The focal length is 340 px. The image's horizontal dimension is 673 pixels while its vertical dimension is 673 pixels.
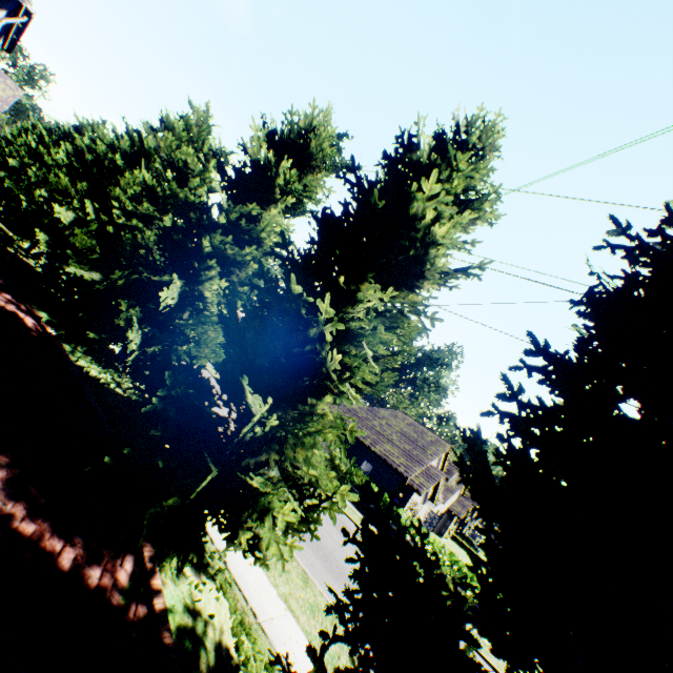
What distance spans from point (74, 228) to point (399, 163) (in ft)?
52.8

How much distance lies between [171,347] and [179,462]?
5.93ft

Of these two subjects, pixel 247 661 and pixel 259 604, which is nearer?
pixel 247 661

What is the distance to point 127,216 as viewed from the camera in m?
13.3

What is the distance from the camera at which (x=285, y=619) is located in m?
6.96

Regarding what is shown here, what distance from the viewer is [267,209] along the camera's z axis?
1041 cm

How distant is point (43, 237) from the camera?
49.5ft

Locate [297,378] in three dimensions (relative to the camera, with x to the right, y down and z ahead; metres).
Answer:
(-0.73, 0.77, 6.23)

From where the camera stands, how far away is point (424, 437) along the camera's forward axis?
94.3 feet

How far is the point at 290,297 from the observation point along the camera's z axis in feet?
19.0

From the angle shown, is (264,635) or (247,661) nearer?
(247,661)

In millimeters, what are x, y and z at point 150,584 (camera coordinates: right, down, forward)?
(-2396, 3197, 4344)

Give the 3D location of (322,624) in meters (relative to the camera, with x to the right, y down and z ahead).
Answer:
(-0.33, 6.59, 7.71)

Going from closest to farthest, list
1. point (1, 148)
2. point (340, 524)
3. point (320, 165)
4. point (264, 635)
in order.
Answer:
point (264, 635), point (320, 165), point (340, 524), point (1, 148)

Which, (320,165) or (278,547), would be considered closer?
(278,547)

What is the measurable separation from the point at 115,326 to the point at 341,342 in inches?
249

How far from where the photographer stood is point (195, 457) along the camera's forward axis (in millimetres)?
5441

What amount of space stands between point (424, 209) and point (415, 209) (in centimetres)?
18

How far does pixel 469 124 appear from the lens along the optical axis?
24.8 feet

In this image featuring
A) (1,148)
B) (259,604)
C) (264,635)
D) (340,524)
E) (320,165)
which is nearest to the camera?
(264,635)

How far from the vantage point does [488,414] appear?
4.51 m

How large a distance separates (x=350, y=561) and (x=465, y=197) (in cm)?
733

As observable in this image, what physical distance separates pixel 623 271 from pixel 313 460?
578cm
